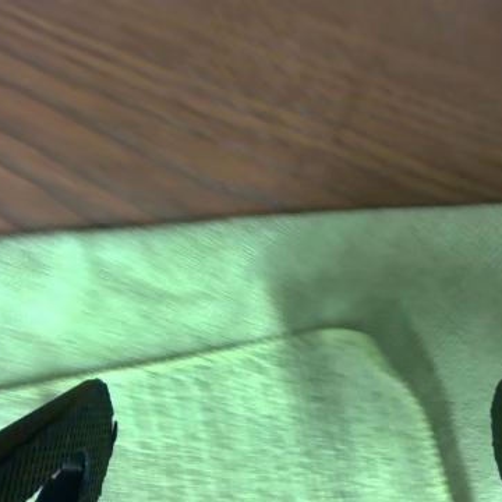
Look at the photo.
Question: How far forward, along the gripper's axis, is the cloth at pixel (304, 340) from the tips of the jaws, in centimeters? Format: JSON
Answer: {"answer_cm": 6.4}

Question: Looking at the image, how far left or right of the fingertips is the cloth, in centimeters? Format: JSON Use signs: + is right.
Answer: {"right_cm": 0.3}

